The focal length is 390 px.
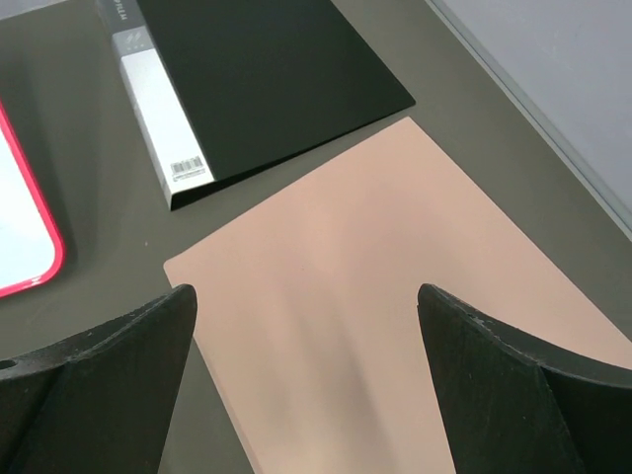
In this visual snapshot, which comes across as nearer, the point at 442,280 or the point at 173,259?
the point at 442,280

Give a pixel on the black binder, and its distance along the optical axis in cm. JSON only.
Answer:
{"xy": [267, 79], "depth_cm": 37.9}

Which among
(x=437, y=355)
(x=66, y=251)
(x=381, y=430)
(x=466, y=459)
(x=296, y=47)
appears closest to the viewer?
(x=466, y=459)

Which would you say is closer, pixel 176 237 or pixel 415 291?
pixel 415 291

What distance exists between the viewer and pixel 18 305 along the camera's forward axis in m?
0.301

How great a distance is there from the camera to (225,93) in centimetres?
36.9

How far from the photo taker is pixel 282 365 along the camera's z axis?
0.261 metres

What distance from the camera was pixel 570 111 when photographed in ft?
1.120

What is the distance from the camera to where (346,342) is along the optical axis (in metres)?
0.264

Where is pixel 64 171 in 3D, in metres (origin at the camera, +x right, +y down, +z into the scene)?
(-0.232, -0.064, 0.353)

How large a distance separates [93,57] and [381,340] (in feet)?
1.373

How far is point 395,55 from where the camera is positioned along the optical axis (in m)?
0.390

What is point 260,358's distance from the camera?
0.870 feet

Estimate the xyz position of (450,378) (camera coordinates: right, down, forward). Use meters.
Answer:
(0.040, 0.041, 0.115)

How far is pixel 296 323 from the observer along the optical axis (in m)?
0.273

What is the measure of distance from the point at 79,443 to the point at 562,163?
1.210 ft

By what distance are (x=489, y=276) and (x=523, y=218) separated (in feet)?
0.193

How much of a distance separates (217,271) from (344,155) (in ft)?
0.473
